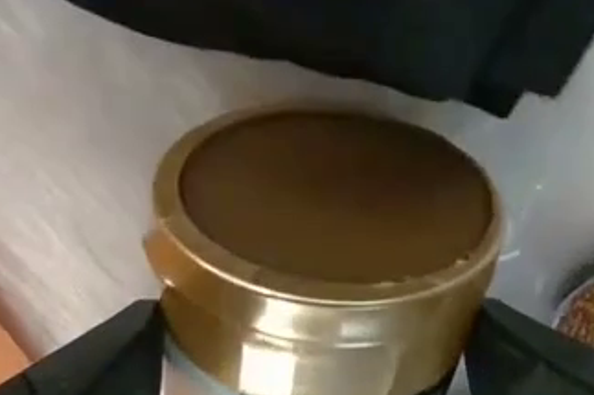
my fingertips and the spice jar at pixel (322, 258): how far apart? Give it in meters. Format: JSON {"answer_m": 0.028}
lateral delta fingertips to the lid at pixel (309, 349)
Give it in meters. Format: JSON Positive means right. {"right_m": -0.004}
